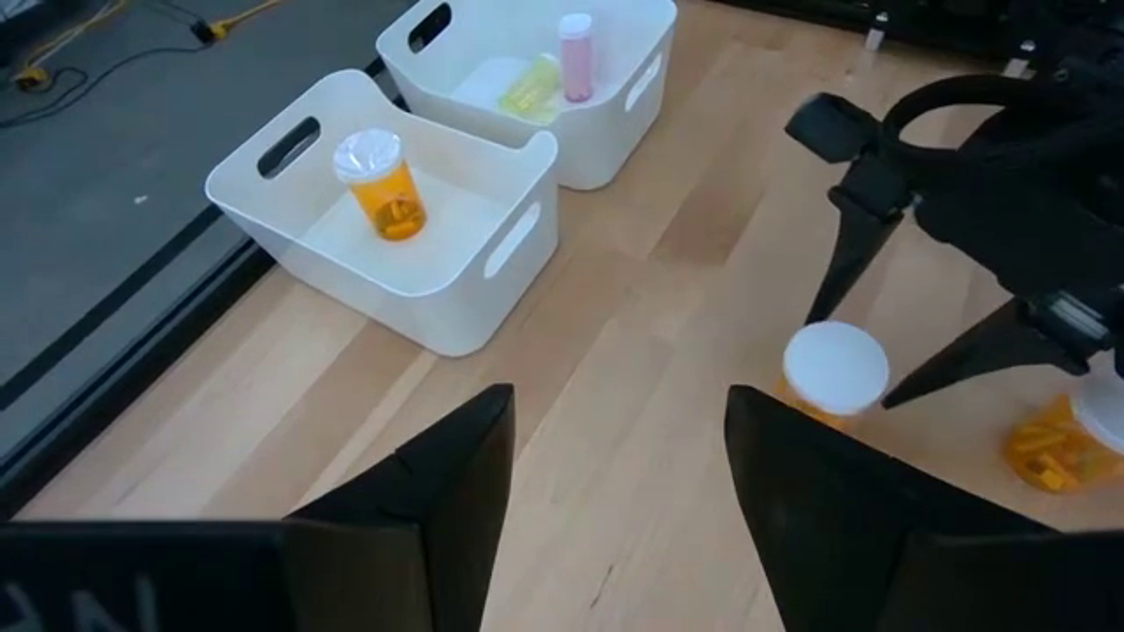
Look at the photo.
<question>Excluding the object nearer the left edge of the view, which one remains, the orange bottle @ (373, 169) or the pink bottle @ (575, 27)?</question>
<answer>The pink bottle.</answer>
<question>Suppose a robot labels objects in order along a horizontal pass, and the orange bottle @ (373, 169) gets a later label than the pink bottle @ (575, 27). Did it start at the left or right?</question>
<answer>Right.</answer>
